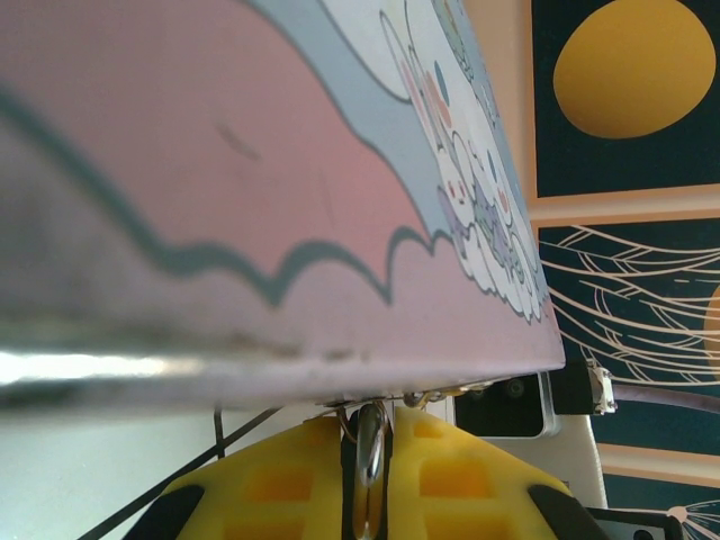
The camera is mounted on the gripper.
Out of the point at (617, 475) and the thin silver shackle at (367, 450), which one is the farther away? The point at (617, 475).
